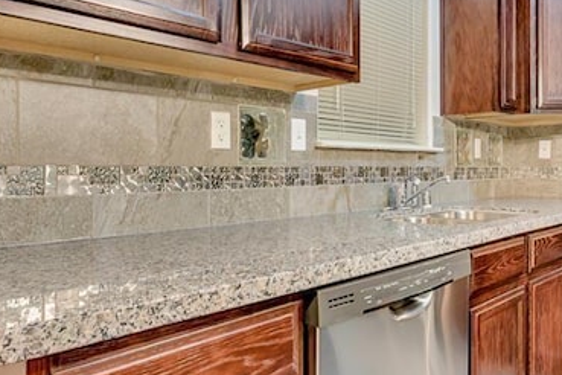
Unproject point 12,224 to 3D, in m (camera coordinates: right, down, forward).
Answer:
(-0.62, 0.09, 1.23)

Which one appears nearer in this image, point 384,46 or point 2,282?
point 2,282

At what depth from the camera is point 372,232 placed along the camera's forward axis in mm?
1421

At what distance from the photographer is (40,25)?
102 cm

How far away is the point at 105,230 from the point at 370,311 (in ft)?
2.41

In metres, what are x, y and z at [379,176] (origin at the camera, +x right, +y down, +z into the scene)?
(0.45, -0.05, 2.14)

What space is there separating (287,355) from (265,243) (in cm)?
34

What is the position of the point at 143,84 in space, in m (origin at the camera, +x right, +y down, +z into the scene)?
(-0.38, -0.29, 1.43)

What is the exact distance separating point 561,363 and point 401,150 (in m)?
1.16

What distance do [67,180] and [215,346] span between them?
0.68m

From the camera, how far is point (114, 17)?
1059 millimetres

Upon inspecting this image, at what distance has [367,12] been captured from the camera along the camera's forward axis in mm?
2186

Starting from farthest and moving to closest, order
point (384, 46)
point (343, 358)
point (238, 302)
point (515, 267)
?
1. point (384, 46)
2. point (515, 267)
3. point (343, 358)
4. point (238, 302)

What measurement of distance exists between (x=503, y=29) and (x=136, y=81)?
1.85m

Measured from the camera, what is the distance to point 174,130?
58.8 inches

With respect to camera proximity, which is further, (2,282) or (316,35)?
(316,35)

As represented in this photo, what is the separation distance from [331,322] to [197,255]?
33 cm

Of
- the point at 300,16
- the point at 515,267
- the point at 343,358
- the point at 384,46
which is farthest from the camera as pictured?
the point at 384,46

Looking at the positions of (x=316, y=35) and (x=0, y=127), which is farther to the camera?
(x=316, y=35)

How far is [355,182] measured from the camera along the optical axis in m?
2.03

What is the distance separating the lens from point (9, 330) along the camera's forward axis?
25.7 inches

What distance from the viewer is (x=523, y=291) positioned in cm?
172

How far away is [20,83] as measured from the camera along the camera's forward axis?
123cm
